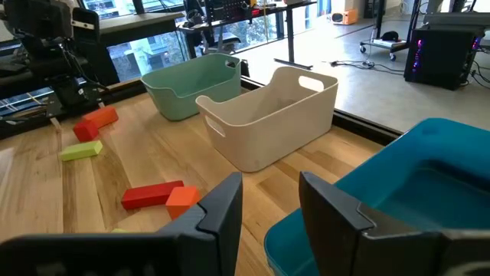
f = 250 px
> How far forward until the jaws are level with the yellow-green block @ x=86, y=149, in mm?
306 millimeters.
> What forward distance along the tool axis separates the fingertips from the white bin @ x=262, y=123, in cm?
19.9 centimeters.
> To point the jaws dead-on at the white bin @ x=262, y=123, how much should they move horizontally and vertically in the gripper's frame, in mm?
Right 5 millimeters, down 35 millimeters.
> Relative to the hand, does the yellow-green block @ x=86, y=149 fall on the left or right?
Left.
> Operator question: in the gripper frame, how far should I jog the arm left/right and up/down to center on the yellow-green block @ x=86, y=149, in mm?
Left 303 millimeters, down 116 millimeters.
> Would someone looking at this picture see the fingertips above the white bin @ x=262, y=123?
Nope.
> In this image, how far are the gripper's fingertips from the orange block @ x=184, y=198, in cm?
19.7 centimeters.
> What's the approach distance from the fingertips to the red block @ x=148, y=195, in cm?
17.5 centimeters.
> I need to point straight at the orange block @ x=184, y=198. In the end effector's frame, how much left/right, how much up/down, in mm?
Left 84 millimeters, down 106 millimeters.
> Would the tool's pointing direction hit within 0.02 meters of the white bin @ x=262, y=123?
Nope.
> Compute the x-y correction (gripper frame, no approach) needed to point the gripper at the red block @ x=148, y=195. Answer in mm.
Left 140 millimeters, down 124 millimeters.
